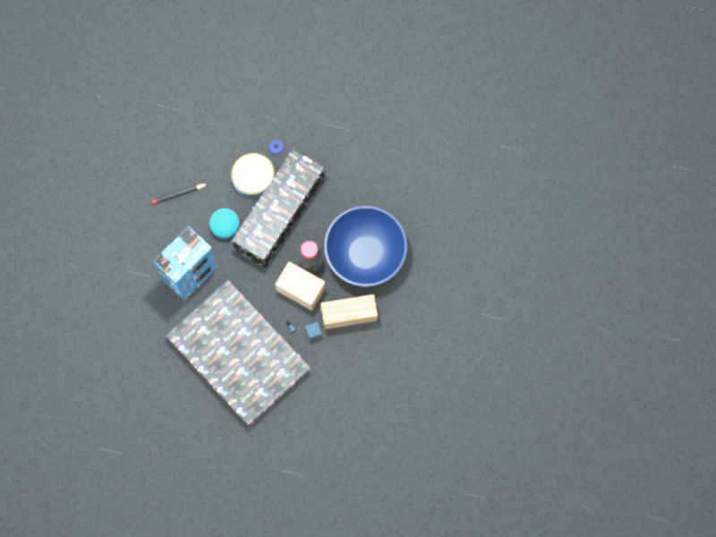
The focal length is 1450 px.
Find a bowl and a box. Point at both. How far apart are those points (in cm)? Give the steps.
Bowl: at (365, 245), depth: about 284.4 cm
Box: at (300, 285), depth: about 277.0 cm
Offset in the image plane: about 14.8 cm
Depth offset = 284.4 - 277.0 = 7.4 cm
Distance = sqrt(offset in the image plane^2 + depth offset^2) = sqrt(14.8^2 + 7.4^2) = 16.5 cm
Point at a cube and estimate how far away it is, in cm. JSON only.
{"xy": [313, 330], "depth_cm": 278.2}
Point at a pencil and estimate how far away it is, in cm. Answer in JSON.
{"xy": [177, 193], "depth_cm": 285.9}
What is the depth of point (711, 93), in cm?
292.9
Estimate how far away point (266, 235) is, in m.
2.778
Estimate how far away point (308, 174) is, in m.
2.807
